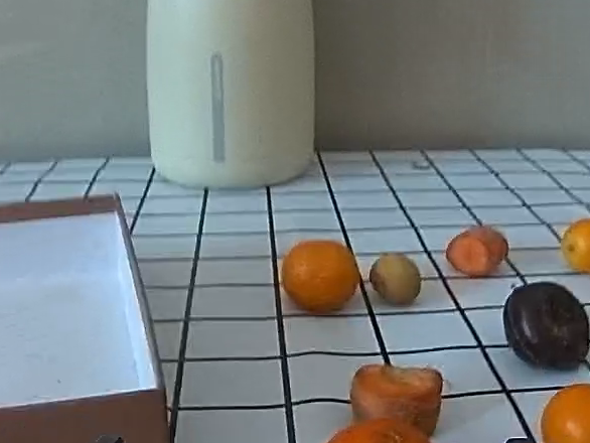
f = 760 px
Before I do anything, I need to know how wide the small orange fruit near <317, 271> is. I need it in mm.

40

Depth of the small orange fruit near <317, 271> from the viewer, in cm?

37.4

